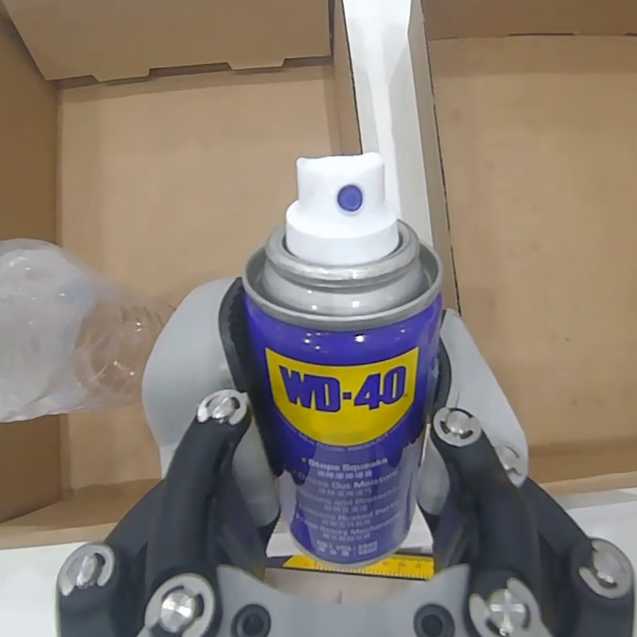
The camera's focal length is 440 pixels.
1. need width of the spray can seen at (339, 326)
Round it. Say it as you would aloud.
four centimetres
